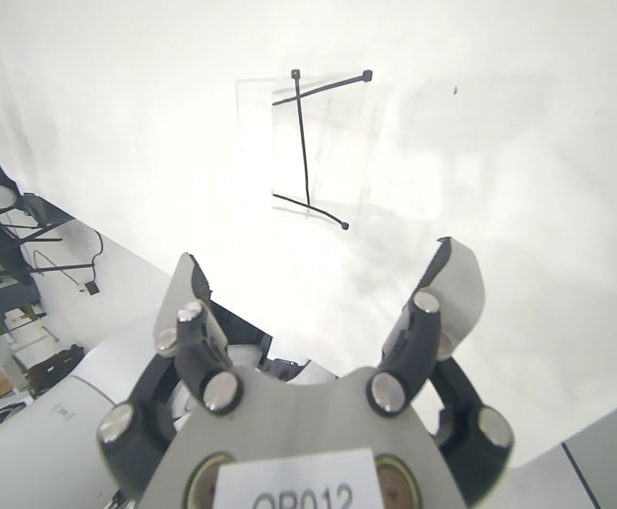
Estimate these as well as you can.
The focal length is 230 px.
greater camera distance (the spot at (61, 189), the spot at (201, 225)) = The spot at (61, 189)
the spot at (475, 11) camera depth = 4.7 inches
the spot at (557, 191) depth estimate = 5.1 inches
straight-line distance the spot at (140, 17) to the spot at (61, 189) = 14.0 inches
